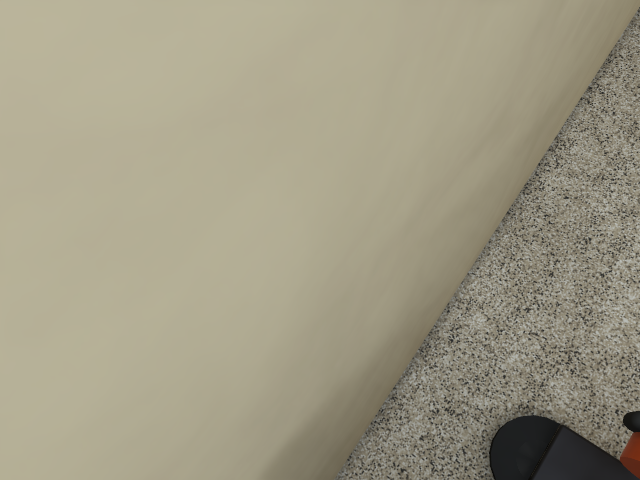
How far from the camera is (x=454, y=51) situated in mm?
553

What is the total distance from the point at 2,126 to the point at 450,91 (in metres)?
0.509

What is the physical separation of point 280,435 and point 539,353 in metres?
1.221

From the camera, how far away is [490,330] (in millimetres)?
1796

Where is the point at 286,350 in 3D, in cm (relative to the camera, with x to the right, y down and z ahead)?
(-3.7, 12.1, 60.1)

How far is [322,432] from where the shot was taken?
3.541 feet

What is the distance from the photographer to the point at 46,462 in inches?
12.65

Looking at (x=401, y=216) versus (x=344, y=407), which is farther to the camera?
(x=344, y=407)

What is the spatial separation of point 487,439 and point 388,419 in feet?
1.003

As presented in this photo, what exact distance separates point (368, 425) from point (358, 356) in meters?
0.861

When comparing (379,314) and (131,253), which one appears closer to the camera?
(131,253)

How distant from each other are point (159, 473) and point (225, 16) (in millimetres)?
391

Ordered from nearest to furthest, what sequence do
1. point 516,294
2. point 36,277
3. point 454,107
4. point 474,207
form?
point 36,277 → point 454,107 → point 474,207 → point 516,294

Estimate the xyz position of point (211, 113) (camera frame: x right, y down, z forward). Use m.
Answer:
(-0.056, -0.065, 0.282)

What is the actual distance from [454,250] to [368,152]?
2.838ft

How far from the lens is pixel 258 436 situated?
69.0cm

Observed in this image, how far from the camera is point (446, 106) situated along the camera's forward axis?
0.630m

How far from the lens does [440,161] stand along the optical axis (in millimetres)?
741

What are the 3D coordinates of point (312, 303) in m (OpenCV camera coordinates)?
(-0.008, 0.068, 0.592)

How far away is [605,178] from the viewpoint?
6.254 feet

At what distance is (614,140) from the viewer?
1.949m

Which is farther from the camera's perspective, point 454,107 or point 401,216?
point 401,216

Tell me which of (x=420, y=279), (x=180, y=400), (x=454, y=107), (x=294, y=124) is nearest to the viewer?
(x=294, y=124)
